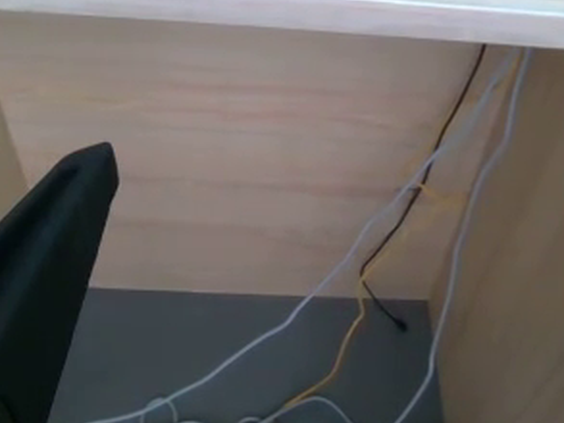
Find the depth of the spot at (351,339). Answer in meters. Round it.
1.22 m
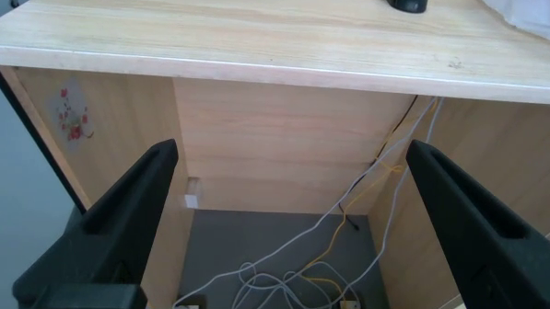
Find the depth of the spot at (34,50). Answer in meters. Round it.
0.24 m
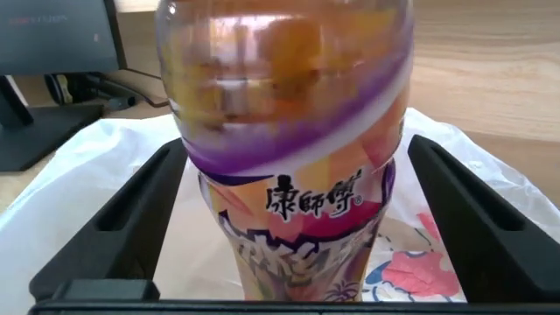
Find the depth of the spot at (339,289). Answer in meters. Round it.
0.09 m
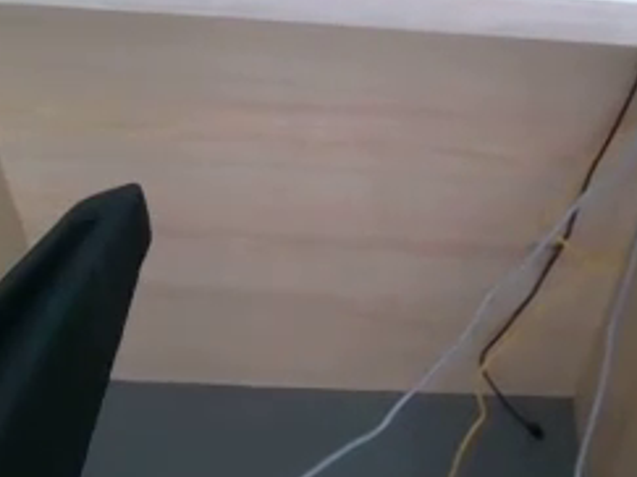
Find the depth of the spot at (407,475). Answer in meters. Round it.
1.18 m
